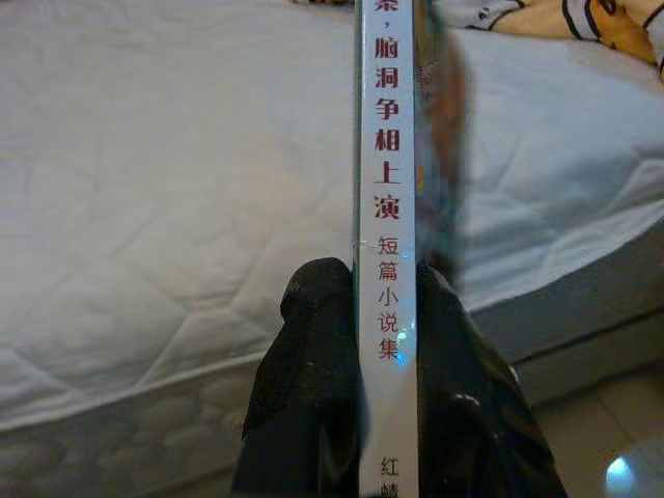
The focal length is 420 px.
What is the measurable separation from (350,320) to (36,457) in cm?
50.5

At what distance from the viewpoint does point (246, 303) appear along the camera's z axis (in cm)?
39.3

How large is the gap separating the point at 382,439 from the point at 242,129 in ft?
1.64

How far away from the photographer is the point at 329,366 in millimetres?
65

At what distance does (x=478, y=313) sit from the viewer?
0.43 meters

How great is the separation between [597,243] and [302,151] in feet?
1.07

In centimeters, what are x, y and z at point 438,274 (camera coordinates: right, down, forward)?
(2.1, 0.5, 8.7)

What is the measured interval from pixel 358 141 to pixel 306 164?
38.5cm

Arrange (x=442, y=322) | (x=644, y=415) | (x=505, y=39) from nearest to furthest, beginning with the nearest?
1. (x=442, y=322)
2. (x=505, y=39)
3. (x=644, y=415)

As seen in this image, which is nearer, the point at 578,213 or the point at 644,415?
the point at 578,213

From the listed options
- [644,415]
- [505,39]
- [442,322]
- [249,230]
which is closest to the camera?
[442,322]

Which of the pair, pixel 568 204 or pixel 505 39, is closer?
pixel 568 204

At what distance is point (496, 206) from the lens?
42.3cm

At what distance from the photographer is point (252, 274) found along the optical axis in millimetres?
395

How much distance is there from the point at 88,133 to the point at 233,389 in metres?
0.40

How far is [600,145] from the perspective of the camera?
0.44m

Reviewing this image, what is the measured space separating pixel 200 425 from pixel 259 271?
0.664 ft

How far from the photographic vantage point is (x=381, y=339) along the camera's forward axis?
71 mm

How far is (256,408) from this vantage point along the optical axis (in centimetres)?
6.4

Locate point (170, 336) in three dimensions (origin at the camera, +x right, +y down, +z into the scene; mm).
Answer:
(-151, 77, 389)

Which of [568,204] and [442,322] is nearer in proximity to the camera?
[442,322]

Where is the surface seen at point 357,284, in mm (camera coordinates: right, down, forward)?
(4, 6, 75)

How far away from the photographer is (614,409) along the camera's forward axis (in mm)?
837
